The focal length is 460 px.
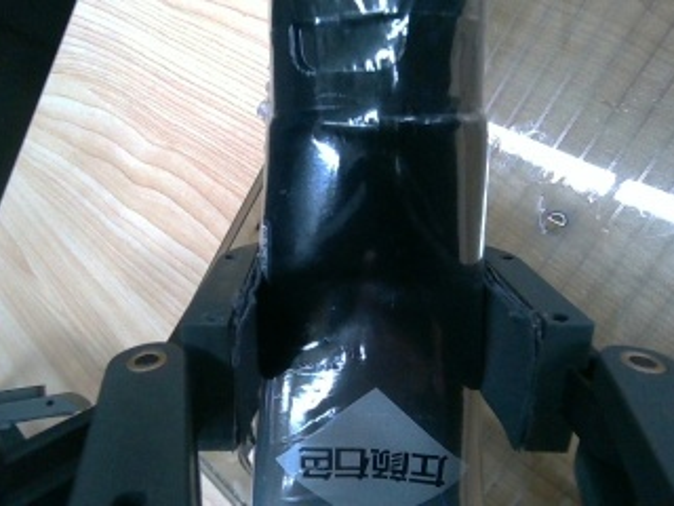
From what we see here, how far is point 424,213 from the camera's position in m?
0.076

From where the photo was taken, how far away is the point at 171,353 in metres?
0.068

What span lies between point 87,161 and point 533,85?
27.3cm

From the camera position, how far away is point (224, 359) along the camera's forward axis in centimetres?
7.0

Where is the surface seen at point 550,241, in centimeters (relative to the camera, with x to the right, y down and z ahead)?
(8.2, -0.4, 17.6)

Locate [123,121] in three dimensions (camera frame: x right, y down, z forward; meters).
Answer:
(-0.136, -0.084, 0.286)

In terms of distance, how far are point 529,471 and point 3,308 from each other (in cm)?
37.1

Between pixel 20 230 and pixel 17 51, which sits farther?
pixel 17 51

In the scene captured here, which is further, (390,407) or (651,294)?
(651,294)

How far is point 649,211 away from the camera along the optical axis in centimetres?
16.3

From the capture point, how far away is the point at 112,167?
0.290 metres

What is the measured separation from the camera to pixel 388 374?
77 millimetres

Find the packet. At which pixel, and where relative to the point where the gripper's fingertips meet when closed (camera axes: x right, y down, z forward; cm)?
[369,190], offset (-0.1, -1.7, -3.7)

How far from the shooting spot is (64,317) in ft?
1.010

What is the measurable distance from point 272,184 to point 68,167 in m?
0.294

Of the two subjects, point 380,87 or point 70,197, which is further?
point 70,197

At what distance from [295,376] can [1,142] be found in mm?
1206

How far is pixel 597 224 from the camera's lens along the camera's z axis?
170mm
